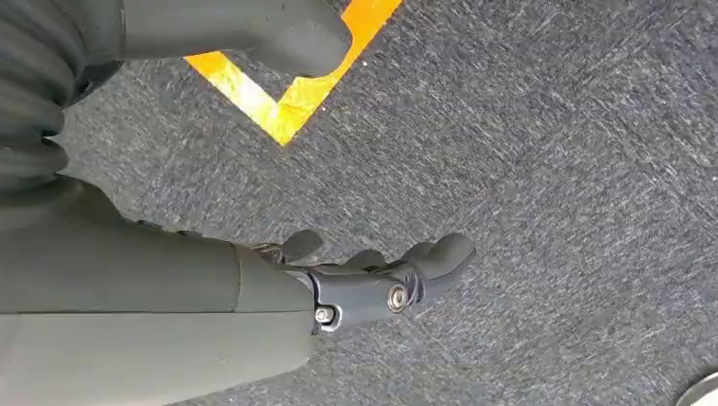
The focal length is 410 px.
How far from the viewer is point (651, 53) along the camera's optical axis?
1.786 ft

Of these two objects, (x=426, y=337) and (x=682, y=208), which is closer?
(x=682, y=208)

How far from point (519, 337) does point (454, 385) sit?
0.600 feet

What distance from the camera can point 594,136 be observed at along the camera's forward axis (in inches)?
23.74

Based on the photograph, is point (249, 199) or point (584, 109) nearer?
point (584, 109)

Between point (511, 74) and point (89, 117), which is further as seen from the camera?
point (89, 117)

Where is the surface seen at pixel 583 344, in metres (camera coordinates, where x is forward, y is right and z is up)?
(0.753, 0.415, -0.263)

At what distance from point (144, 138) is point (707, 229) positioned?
961mm

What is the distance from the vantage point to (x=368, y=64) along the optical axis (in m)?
0.622

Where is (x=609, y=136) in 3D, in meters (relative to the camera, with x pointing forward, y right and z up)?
(0.599, 0.368, 0.099)

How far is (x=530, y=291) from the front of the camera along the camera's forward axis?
2.398 feet

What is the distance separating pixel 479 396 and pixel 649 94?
2.118ft

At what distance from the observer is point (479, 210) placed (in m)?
0.687

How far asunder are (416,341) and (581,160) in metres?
0.456

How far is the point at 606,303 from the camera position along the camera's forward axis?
2.332 ft

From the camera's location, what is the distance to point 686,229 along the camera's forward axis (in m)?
0.632

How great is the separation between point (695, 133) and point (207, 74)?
0.748 metres

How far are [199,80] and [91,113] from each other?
0.816 feet

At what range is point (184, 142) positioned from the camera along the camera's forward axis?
29.55 inches

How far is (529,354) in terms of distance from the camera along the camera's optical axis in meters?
0.785

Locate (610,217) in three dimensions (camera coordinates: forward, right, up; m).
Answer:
(0.649, 0.400, -0.024)
